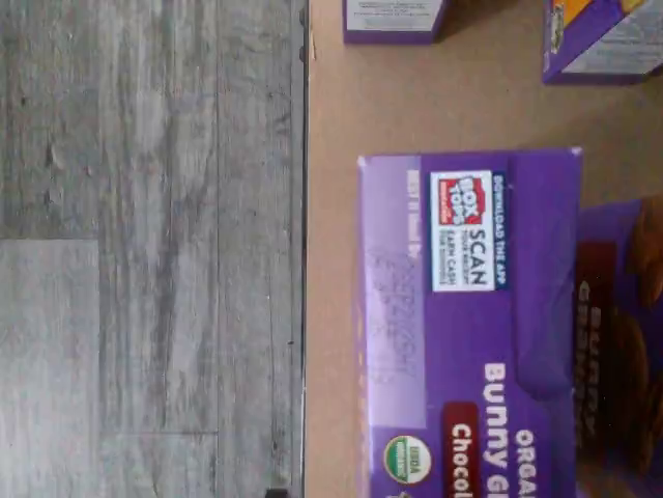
(1) how far away is pixel <311, 167> from the camera in this shot
Measure in inches.
Solution: 13.1 inches
(2) Give the depth of pixel <637, 390> relative to the camera. Measure in inches.
Solution: 8.6 inches
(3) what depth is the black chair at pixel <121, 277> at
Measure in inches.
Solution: Not visible
(4) Find a purple box. Give the pixel, then the depth in inches.
Solution: <467, 341>, 5.0 inches
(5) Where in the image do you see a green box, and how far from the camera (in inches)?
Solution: Not in the image
